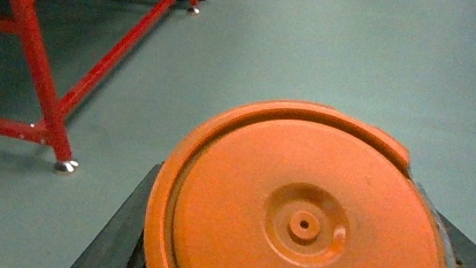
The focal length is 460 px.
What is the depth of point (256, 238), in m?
0.07
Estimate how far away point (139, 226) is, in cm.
6.3
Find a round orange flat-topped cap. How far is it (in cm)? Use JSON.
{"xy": [298, 232], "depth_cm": 6.6}
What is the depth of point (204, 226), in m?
0.07
